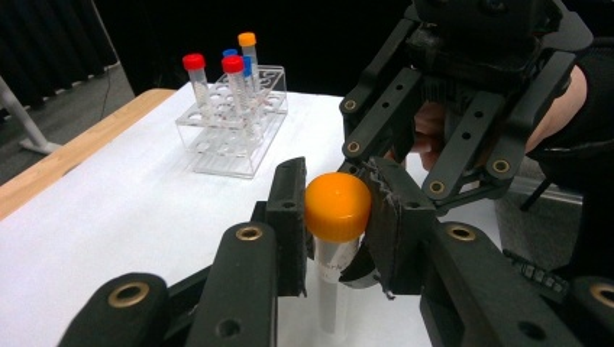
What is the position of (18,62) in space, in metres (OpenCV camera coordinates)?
(-1.649, -0.636, 1.786)

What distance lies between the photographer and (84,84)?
2.15 m

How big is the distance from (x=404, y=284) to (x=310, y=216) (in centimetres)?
2.9

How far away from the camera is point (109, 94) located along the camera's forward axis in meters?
2.01

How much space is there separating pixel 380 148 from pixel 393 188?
0.226ft

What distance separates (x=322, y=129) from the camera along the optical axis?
0.44 m

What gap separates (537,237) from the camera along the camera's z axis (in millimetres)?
1066

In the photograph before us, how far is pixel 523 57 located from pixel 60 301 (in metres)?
0.36

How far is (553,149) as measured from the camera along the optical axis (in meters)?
0.21

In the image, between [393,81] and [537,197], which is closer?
[393,81]

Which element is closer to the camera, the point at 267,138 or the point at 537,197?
the point at 267,138

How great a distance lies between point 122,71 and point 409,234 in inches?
106.28

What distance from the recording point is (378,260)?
0.273 ft

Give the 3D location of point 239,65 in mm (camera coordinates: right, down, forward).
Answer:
(-68, -110, 319)

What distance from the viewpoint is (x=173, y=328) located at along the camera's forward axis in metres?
0.06

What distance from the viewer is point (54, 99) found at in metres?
1.99

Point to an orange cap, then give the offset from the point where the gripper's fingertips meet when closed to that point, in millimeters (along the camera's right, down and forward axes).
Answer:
(336,207), offset (-2, 1, -30)

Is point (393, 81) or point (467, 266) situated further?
point (393, 81)
